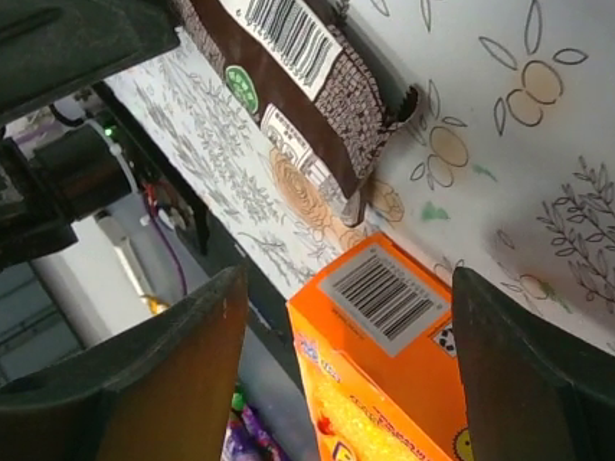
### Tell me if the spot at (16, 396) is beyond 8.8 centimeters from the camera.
No.

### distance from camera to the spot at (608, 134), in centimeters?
10.3 centimeters.

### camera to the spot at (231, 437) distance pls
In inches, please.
26.5 inches.

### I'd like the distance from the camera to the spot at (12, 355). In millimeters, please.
2412 millimeters.

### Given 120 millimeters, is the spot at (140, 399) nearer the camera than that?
Yes.

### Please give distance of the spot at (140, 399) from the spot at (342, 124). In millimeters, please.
98 millimeters.

